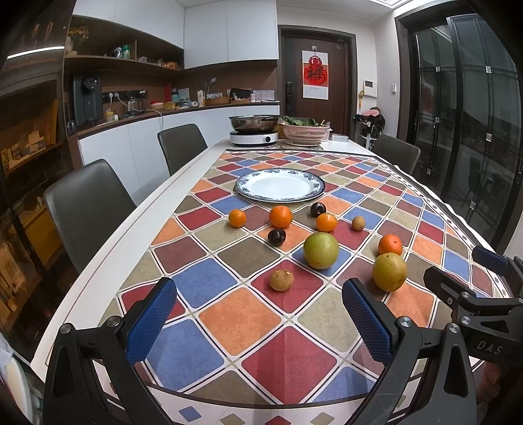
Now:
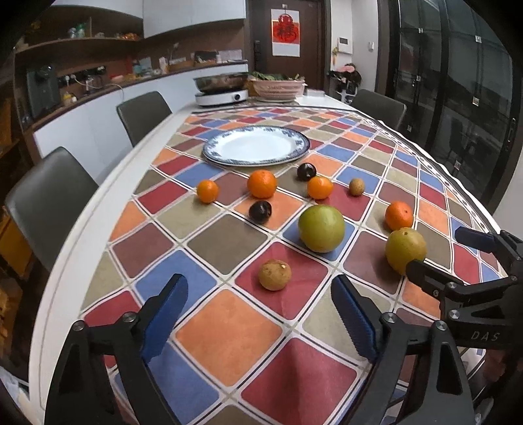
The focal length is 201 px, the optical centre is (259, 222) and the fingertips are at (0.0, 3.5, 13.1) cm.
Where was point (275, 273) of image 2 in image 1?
[281, 277]
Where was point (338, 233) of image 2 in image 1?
[332, 254]
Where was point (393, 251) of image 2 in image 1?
[377, 271]
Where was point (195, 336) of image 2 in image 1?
[214, 317]
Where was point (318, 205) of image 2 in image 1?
[320, 233]
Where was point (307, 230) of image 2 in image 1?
[308, 251]
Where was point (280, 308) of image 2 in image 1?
[282, 304]
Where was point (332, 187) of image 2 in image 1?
[337, 223]
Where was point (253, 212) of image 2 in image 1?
[271, 237]
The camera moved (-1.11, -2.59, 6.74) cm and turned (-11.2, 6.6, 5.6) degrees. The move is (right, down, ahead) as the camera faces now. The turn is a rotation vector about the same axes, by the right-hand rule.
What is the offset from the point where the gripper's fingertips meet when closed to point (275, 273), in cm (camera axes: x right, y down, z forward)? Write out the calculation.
Match in image 1: (281, 277)
Lens distortion: small
Without the rotation = (281, 277) rotated by (11.2, -6.6, -5.6) degrees = (261, 235)
Disparity in y = 235 − 273 = -38 px
Pixels from centre = 235 − 222 = 13 px
Depth = (focal length × move down − pixels from centre × move ahead) ÷ disparity = (201 × (-2.59) − 13 × 6.74) ÷ (-38) = (-520.59 − 87.62) ÷ (-38) = -608.21 ÷ (-38) = 16.0 cm
Right of the camera = (x − centre x) × depth ÷ focal length = (275 − 259) × 16.0 ÷ 201 = 1.3 cm
Down from the camera = (y − centre y) × depth ÷ focal length = (273 − 222) × 16.0 ÷ 201 = 4.1 cm
Offset = (right, down, depth) − fingertips = (1.3, 4.1, 16.0) − (0.0, 3.5, 13.1) = (1.3, 0.6, 2.9) cm
If I closed now, would that point be between the fingertips? no
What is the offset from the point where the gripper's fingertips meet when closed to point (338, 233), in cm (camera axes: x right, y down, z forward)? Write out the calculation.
Match in image 1: (332, 254)
Lens distortion: small
Without the rotation = (332, 254) rotated by (11.2, -6.6, -5.6) degrees = (307, 208)
Disparity in x = 307 − 338 = -31 px
Pixels from centre = 307 − 259 = 48 px
Depth = (focal length × move right − pixels from centre × move ahead) ÷ disparity = (201 × (-1.11) − 48 × 6.74) ÷ (-31) = (-223.11 − 323.52) ÷ (-31) = -546.63 ÷ (-31) = 17.6 cm
Right of the camera ≈ 7.3 cm
Down from the camera ≈ 1.1 cm
Offset = (right, down, depth) − fingertips = (7.3, 1.1, 17.6) − (0.0, 3.5, 13.1) = (7.3, -2.4, 4.5) cm
If I closed now, would that point be between the fingertips? no
